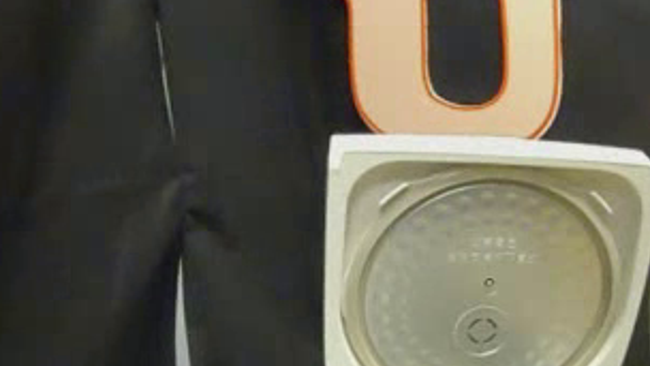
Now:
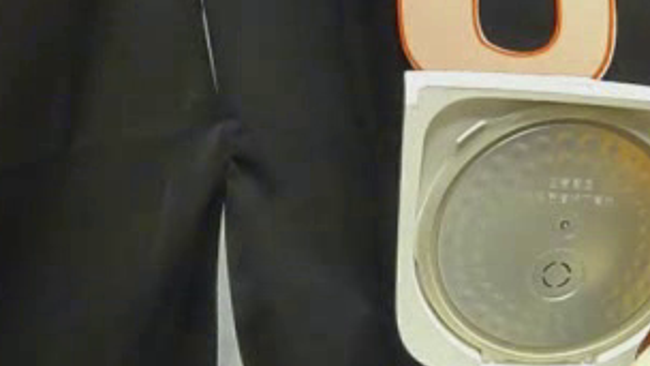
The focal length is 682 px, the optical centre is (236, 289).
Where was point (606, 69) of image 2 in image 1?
[550, 120]
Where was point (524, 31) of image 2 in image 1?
[472, 83]
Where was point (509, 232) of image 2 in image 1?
[434, 290]
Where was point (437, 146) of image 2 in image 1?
[360, 209]
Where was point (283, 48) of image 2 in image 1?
[239, 100]
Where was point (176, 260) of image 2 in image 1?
[133, 309]
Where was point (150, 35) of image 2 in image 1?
[109, 88]
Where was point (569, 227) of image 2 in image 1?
[494, 285]
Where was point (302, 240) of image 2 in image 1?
[256, 289]
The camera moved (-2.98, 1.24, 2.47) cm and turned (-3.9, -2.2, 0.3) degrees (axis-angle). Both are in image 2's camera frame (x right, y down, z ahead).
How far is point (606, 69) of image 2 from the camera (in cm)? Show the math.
In image 1: (550, 120)
Lens distortion: too large to triangulate
Estimated depth ≈ 69.9 cm
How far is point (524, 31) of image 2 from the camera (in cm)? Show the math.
In image 1: (472, 83)
Lens distortion: too large to triangulate
Estimated depth ≈ 74.9 cm
